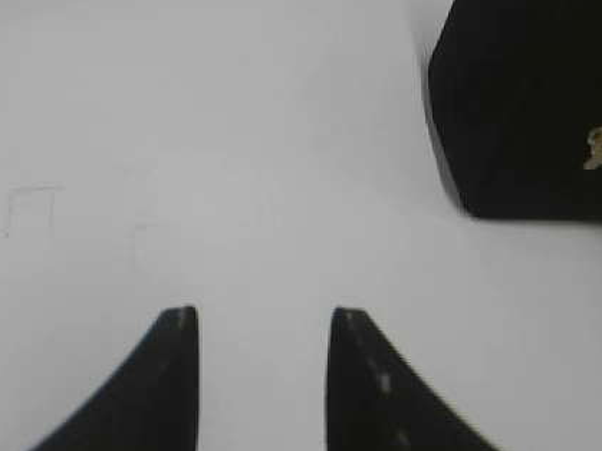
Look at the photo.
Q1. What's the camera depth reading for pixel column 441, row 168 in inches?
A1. 17.1

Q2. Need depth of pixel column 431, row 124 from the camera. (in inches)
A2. 18.0

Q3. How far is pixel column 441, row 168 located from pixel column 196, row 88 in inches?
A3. 6.4

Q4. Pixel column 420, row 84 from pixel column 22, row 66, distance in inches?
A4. 10.4

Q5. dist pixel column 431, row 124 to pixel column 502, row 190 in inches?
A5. 2.9

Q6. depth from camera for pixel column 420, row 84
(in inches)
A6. 18.7

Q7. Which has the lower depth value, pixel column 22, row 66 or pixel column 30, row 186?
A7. pixel column 30, row 186

